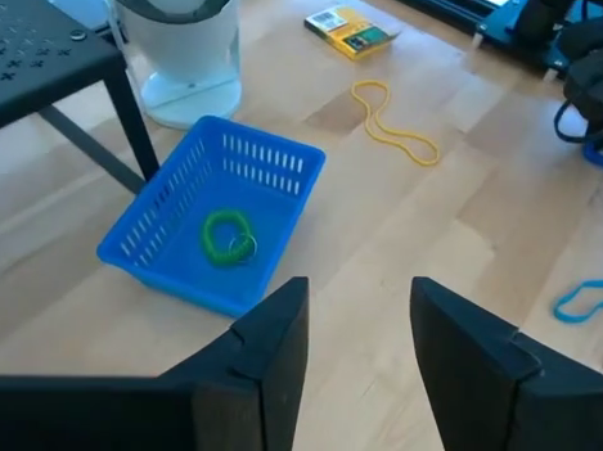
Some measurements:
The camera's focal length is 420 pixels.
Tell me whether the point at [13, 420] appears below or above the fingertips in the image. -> below
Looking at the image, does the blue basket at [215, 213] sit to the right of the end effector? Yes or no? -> no
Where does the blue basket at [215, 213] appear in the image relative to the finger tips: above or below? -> above
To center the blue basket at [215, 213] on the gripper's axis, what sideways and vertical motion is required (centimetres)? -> left by 9.9 cm; down by 5.7 cm
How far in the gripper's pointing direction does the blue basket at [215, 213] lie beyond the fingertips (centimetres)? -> 23.7 cm
